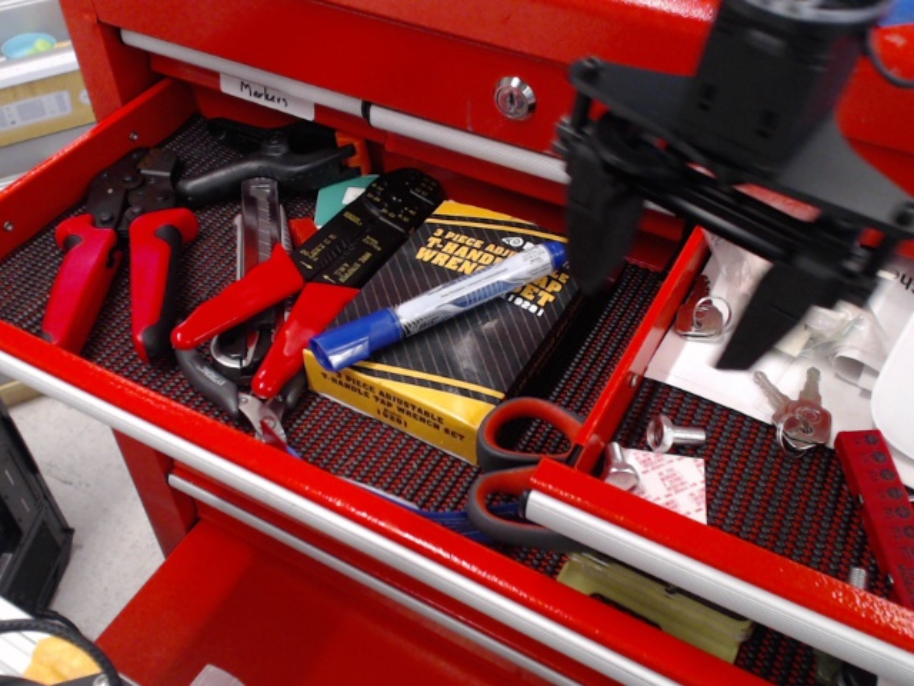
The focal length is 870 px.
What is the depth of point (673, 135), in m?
0.223
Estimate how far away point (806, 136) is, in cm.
21.6
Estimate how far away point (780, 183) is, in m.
0.213
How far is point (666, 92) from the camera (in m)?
0.235
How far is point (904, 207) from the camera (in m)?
0.211
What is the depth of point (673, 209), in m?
0.245
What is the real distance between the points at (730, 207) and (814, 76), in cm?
4.8
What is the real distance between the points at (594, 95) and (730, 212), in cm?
4.8
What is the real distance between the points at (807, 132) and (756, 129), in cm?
1.7
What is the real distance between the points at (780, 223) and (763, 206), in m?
0.007
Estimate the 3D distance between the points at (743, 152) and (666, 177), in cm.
3.0
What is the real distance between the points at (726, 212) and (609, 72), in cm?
5.0
